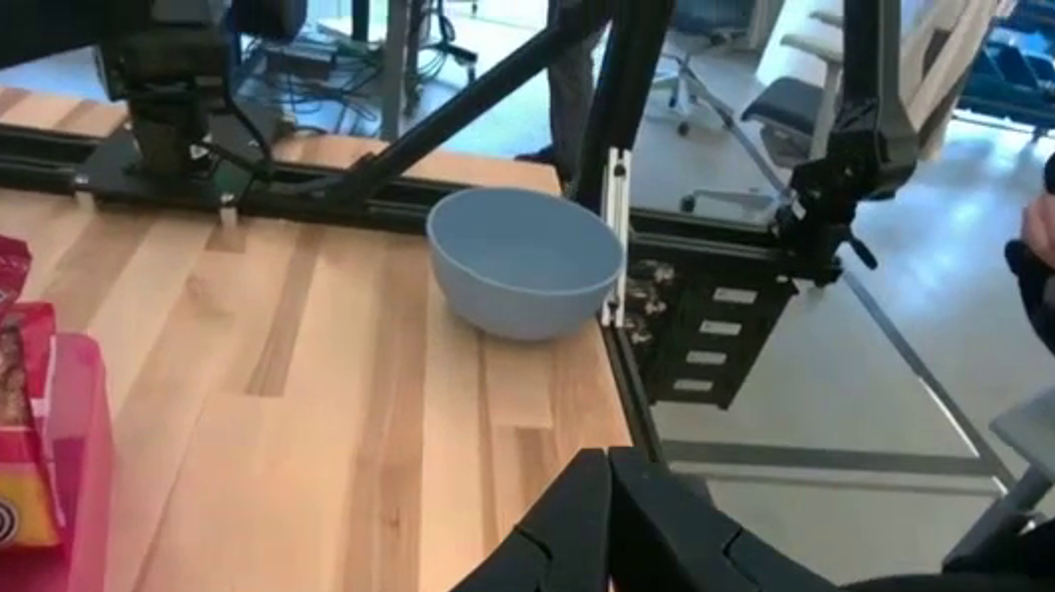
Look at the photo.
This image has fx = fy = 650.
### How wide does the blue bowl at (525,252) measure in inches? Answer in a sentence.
I'd estimate 5.6 inches.

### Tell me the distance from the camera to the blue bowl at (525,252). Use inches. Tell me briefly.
Roughly 21.5 inches.

